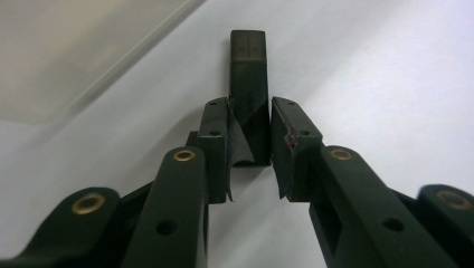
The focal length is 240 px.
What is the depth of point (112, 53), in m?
0.113
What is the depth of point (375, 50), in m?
0.121
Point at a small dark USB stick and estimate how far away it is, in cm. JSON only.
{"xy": [249, 86], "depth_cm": 10.0}
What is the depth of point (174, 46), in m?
0.115
